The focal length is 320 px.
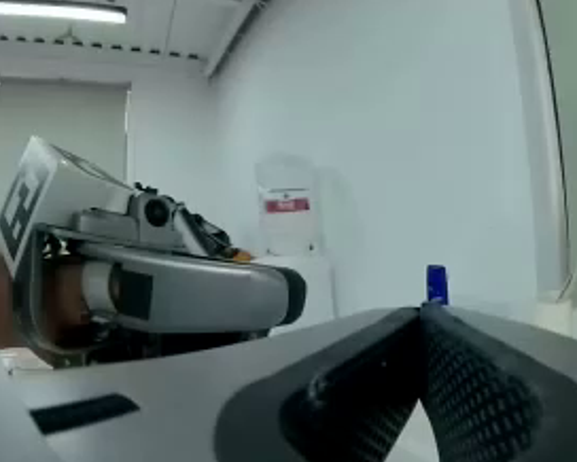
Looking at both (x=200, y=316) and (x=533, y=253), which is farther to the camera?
(x=533, y=253)

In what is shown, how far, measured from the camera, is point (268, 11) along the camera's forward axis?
2194 mm

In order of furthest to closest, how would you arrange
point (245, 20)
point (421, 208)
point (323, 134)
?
point (245, 20), point (323, 134), point (421, 208)

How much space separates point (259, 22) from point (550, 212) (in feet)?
8.54

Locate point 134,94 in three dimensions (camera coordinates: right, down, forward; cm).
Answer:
(-192.8, -149.1, 376.7)

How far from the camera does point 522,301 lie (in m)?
0.65

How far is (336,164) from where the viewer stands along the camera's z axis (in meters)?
1.38

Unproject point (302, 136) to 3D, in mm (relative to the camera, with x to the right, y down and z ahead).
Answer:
(56, -490, 1686)

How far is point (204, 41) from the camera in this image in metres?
3.41

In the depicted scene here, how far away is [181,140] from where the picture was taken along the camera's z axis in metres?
3.97

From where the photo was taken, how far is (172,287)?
146mm

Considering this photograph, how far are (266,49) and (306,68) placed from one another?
81.8 centimetres

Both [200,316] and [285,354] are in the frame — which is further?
[200,316]

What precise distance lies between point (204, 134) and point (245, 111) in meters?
1.45

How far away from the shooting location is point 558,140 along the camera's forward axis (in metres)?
0.60

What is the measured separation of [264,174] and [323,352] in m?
1.36

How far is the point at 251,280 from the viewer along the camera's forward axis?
0.479 ft

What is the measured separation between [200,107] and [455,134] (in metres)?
3.80

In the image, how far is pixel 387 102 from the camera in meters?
1.02

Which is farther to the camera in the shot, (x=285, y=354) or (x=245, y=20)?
(x=245, y=20)

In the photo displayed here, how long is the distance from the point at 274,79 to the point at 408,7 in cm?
131.0

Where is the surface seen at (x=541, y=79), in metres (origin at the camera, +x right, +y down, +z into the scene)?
(0.650, -0.387, 0.595)

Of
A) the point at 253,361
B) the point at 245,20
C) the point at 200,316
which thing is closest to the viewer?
the point at 253,361
